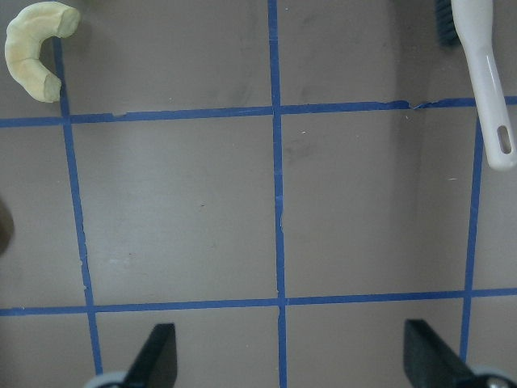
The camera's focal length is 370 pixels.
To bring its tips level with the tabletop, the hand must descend 30.0 centimeters.
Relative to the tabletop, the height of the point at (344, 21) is 0.0 centimeters.
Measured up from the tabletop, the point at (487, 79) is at 6.6 centimeters.
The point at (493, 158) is 8.8 centimeters above the tabletop.
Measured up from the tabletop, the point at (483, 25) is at 5.5 centimeters.
